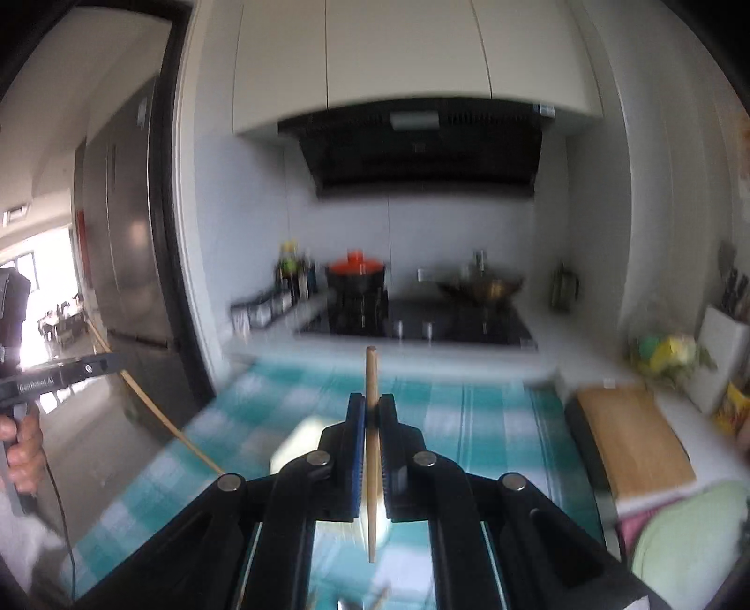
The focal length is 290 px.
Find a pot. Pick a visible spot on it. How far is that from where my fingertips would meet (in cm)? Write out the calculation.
Where the fingertips would meet: at (372, 403), depth ≈ 12.9 cm
Pot: at (355, 274), depth ≈ 92.9 cm
Ahead = object depth − fingertip depth = 92.9 − 12.9 = 80.0 cm
Right of the fingertips ≈ -4.8 cm
Down from the fingertips ≈ -20.0 cm
Distance = √(ahead² + right² + down²) = √(80.0² + (-4.8)² + (-20.0)²) = 82.6 cm
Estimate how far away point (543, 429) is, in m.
0.51
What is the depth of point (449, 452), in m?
0.50
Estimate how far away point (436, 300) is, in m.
1.13
